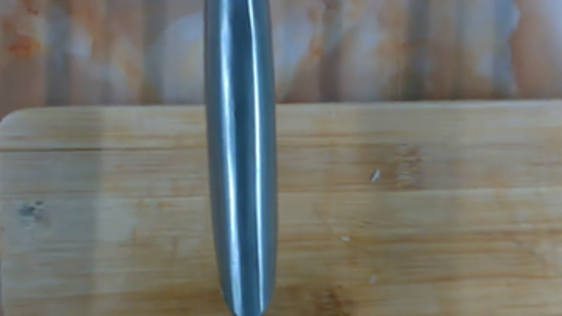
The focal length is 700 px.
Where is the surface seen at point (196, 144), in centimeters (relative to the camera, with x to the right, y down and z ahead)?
(-3.6, -0.6, 29.6)

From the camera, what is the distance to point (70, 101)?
30.6cm

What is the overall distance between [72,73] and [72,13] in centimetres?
2.6

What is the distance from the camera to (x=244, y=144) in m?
0.163

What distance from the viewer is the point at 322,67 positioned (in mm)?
322

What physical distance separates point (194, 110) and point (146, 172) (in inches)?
1.30

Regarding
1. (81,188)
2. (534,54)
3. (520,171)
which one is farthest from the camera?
(534,54)

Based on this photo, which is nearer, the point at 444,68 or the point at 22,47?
the point at 22,47

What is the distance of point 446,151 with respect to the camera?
31.0 cm

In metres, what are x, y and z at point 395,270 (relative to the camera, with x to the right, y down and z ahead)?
(0.050, 0.049, 0.305)

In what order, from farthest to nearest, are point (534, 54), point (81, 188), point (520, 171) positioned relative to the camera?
1. point (534, 54)
2. point (520, 171)
3. point (81, 188)

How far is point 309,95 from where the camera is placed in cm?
32.0

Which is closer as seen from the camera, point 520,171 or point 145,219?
point 145,219

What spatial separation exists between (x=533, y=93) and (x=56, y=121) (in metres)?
0.216

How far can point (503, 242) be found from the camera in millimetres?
312

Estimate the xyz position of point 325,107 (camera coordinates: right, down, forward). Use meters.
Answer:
(0.019, -0.022, 0.304)

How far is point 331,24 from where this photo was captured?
1.059ft

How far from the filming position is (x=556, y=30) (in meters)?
0.337

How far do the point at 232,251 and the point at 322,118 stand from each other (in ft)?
0.478

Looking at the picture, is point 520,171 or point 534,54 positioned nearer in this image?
point 520,171

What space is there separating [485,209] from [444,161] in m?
0.028

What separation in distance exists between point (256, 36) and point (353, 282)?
167mm

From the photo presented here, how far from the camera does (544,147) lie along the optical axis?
316 millimetres
